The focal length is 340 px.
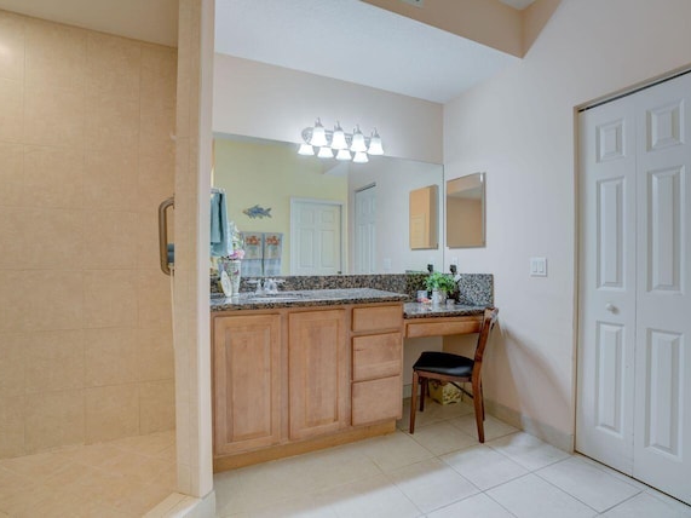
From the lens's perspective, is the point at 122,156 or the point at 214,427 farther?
the point at 122,156

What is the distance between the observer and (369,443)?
213cm

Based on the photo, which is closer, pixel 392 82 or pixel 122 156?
pixel 122 156

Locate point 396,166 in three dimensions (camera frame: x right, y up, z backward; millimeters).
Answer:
(424, 766, -2840)

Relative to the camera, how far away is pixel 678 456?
61.4 inches

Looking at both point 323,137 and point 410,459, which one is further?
point 323,137

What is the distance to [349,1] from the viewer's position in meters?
1.81

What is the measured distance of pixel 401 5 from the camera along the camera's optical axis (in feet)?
6.24

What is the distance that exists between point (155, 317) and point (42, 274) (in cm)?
61

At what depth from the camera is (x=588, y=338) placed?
1935mm

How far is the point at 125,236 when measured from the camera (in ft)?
6.82

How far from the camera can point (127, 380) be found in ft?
6.84

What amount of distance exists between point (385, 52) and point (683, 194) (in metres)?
1.80

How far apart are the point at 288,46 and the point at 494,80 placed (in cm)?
148

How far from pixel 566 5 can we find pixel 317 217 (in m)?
2.02

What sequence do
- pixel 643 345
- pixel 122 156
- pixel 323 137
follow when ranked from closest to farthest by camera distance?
pixel 643 345, pixel 122 156, pixel 323 137

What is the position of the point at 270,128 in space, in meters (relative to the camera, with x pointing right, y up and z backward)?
(-0.51, 0.89, -2.38)

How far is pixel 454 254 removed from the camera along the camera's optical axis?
9.31 feet

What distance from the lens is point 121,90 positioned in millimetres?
2060

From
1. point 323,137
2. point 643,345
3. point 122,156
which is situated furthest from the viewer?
point 323,137

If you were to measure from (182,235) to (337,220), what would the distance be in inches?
55.2

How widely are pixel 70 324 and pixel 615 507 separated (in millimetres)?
2916

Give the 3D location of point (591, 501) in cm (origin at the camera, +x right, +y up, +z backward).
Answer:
(115, -113, -158)
